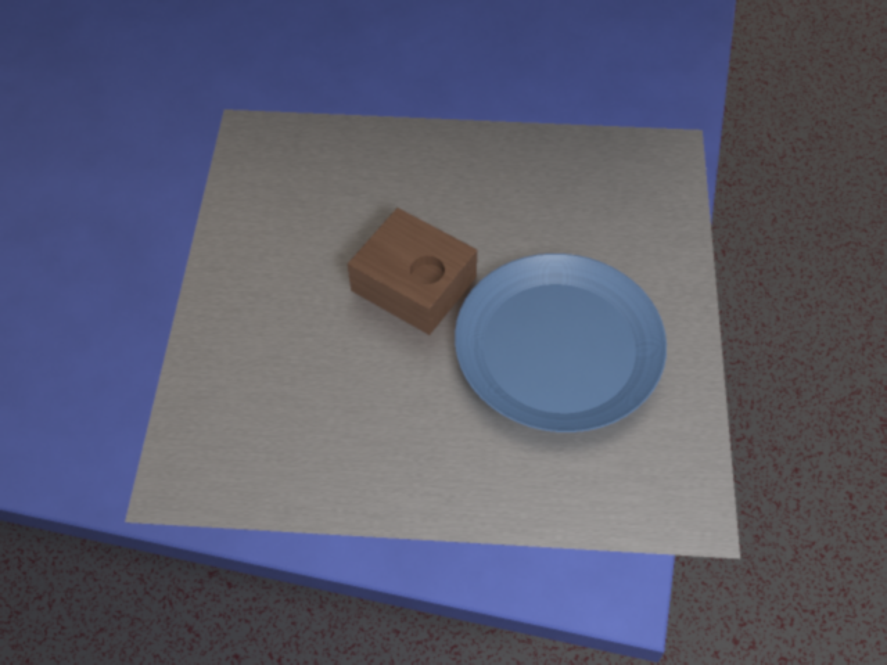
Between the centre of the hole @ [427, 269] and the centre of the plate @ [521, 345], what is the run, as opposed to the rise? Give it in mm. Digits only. 119
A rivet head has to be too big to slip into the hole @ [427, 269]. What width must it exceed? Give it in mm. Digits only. 29
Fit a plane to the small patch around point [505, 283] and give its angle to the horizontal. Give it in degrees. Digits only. 29
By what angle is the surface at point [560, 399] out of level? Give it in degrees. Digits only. 0
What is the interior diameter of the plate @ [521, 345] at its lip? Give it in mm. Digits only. 168
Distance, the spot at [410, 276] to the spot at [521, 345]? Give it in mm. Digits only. 107
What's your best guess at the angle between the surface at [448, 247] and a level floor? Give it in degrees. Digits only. 0
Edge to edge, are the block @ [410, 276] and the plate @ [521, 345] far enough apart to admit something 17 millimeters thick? nope
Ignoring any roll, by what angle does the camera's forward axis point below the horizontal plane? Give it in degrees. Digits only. 57
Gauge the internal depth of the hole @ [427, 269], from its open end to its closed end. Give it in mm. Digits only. 12
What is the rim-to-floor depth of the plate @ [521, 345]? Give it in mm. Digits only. 13
